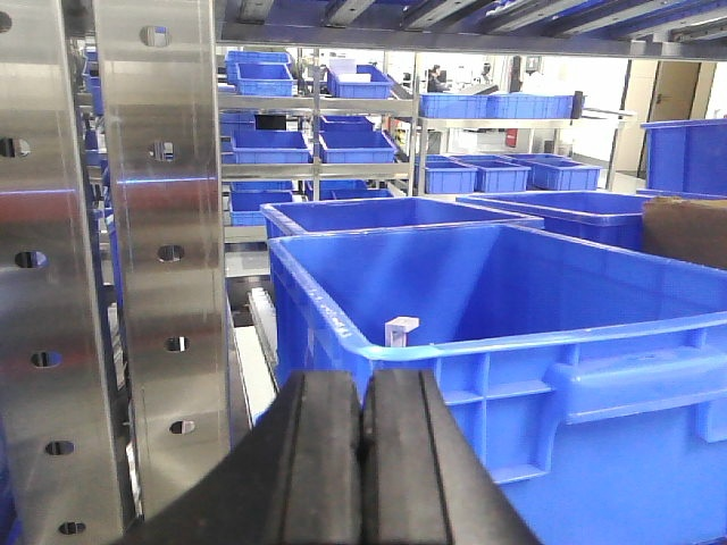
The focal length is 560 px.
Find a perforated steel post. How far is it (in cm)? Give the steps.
Pixel: (159, 227)
Edge pixels: (121, 259), (222, 249)
Span in pixels = sqrt((222 - 121)^2 + (259 - 249)^2) = 101 px
Actual span ≈ 4.6 cm
Depth = focal length * actual span / span in pixels = 560 * 4.6 / 101 = 25.5 cm
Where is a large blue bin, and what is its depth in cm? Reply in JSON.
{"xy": [546, 341], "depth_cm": 29.3}
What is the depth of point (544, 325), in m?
0.640
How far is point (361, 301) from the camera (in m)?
0.699
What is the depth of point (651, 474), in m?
0.349
